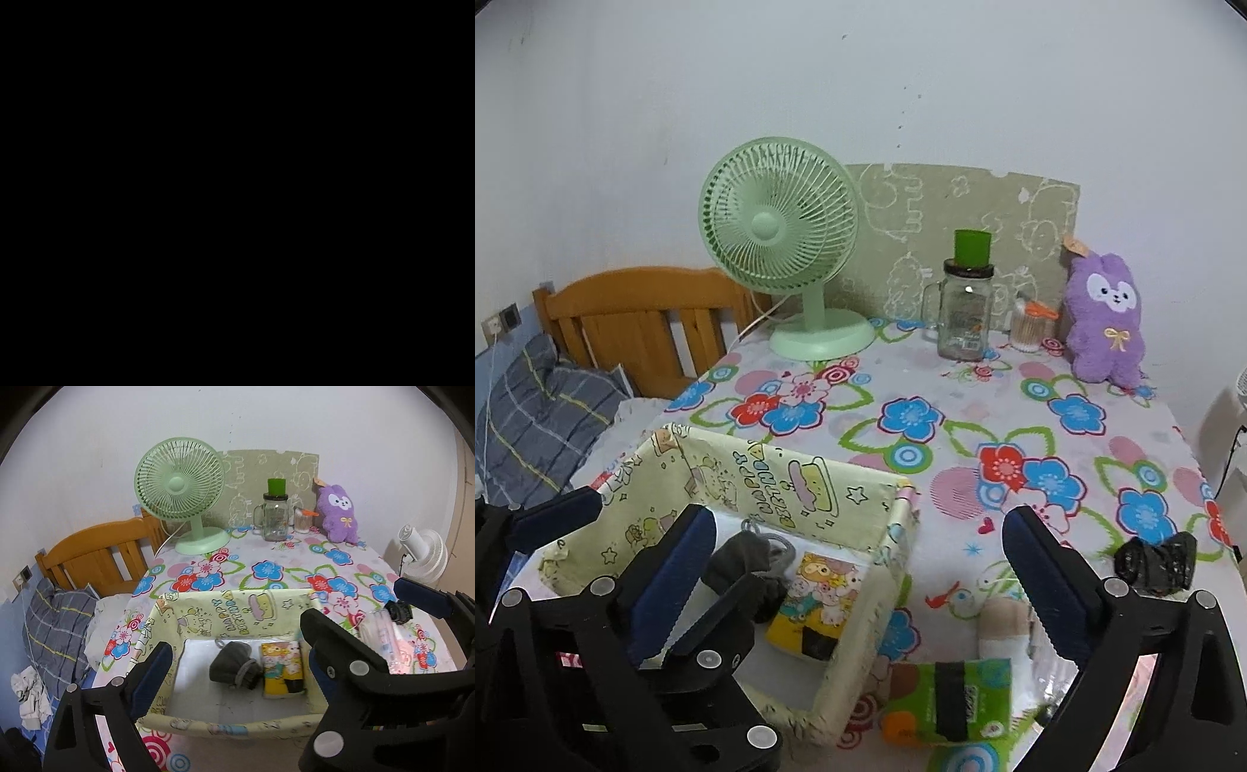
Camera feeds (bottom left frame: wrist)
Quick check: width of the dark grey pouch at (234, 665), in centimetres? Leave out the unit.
5.9
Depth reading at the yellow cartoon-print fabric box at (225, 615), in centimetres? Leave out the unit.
23.0
